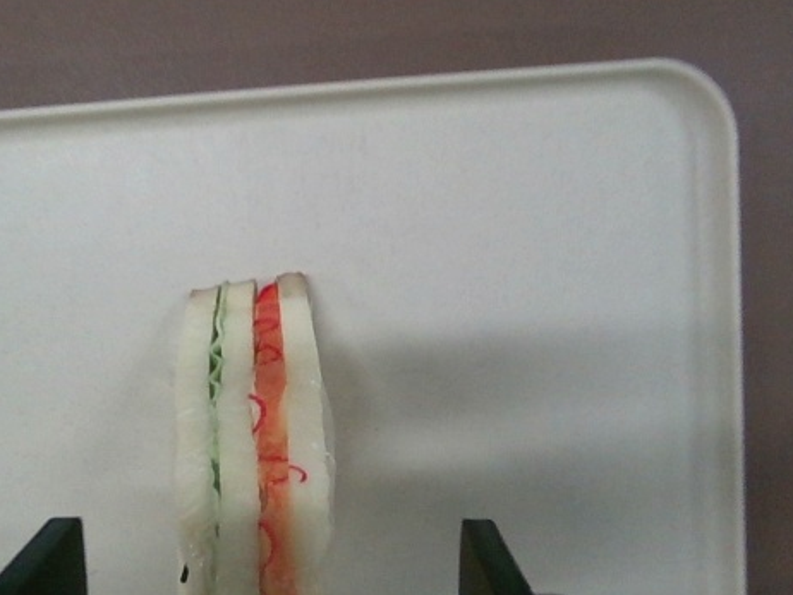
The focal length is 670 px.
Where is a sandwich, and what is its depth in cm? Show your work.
Position in the image: (256, 482)
Edges: (176, 497), (332, 496)
Size in the image = sqrt((332 - 176)^2 + (497 - 496)^2) = 156 px
Real size ≈ 4.8 cm
Depth = focal length * real size / size in the image = 670 * 4.8 / 156 = 20.6 cm
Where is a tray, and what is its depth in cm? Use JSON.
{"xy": [546, 242], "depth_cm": 27.2}
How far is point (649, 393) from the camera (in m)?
0.28
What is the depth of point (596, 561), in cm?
28.6
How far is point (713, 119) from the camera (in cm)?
26.6
